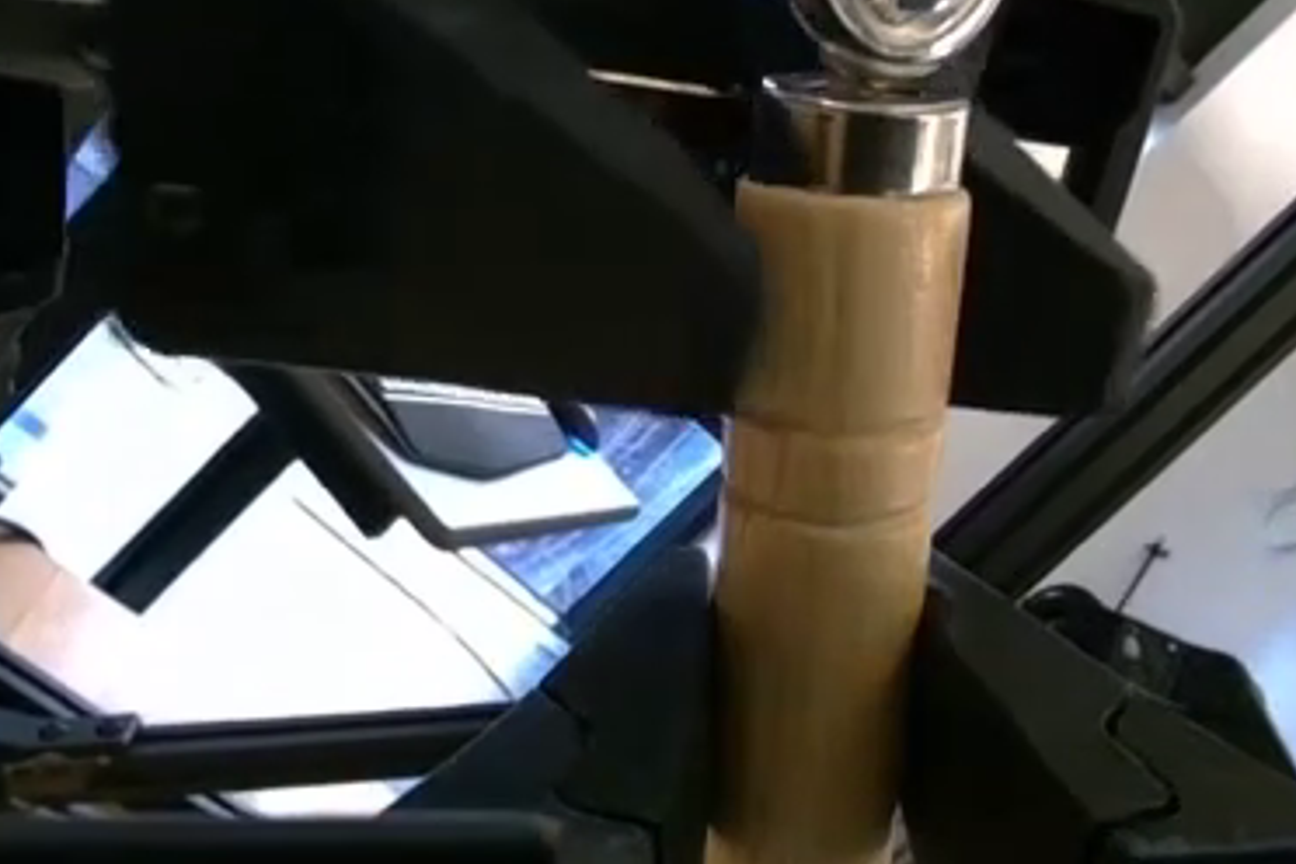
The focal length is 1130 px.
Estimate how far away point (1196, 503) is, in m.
3.142
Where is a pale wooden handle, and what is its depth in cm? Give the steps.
Location: (844, 388)
Edge pixels: (720, 598), (922, 609)
Size in pixels = √((922 - 720)² + (609 - 598)²) = 202 px
Physical size ≈ 1.6 cm
Depth = focal length × physical size / size in pixels = 1130 × 1.6 / 202 = 9.0 cm
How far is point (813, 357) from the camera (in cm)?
8.4
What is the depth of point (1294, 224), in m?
0.444
